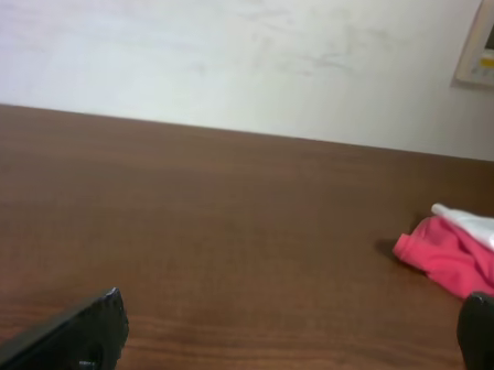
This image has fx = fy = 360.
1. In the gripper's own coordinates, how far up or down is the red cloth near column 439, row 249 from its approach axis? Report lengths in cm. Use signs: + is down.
15.2
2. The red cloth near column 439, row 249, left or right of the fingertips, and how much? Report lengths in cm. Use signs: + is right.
15.2
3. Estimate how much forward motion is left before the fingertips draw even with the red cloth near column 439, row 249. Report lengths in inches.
9.4
